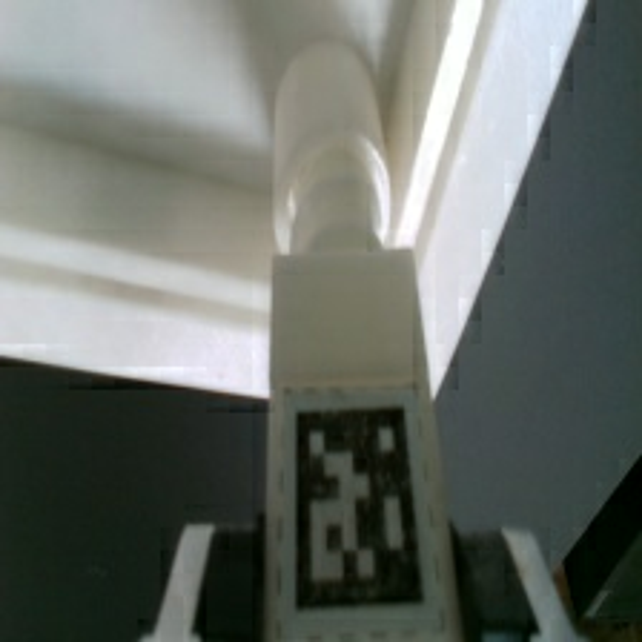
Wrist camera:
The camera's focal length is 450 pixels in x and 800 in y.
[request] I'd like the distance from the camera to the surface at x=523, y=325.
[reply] 195 mm.
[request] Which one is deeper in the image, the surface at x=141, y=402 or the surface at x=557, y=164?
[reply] The surface at x=141, y=402 is further.
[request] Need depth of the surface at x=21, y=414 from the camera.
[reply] About 197 mm.
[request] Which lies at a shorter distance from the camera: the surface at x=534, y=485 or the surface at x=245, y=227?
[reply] Looks like the surface at x=245, y=227.
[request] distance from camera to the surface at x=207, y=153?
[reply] Maybe 144 mm.
